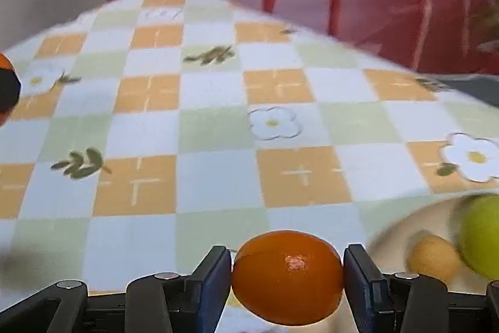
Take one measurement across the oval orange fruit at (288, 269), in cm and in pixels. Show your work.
Actual size ~ 3.2 cm
Opposite edges: (284, 326), (292, 230)
Size in the image = sqrt((292 - 284)**2 + (326 - 230)**2) = 96 px
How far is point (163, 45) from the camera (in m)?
0.43
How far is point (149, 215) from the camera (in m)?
0.26
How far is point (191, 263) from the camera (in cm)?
23.9
